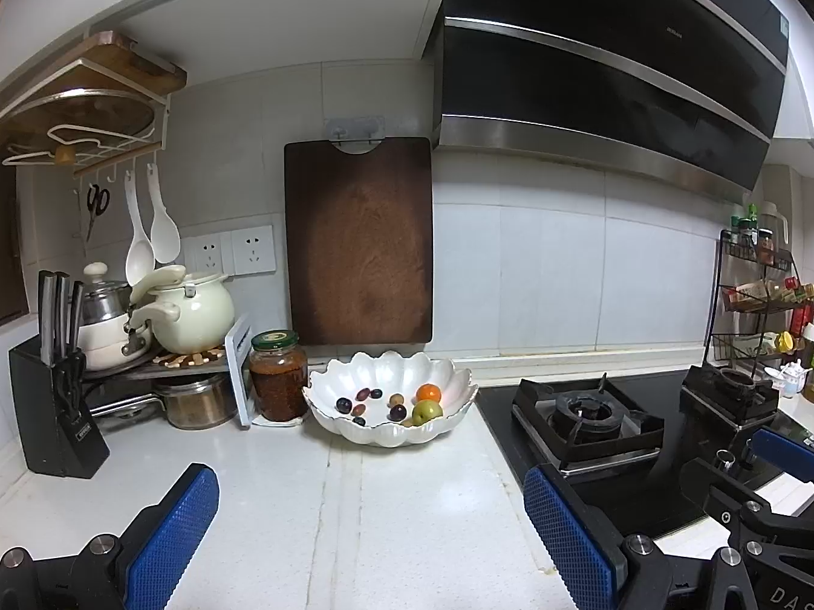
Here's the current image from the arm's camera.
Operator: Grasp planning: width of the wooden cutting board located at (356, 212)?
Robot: 10.5 inches
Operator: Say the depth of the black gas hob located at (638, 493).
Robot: 14.9 inches
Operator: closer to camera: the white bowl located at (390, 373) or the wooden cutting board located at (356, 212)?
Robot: the wooden cutting board
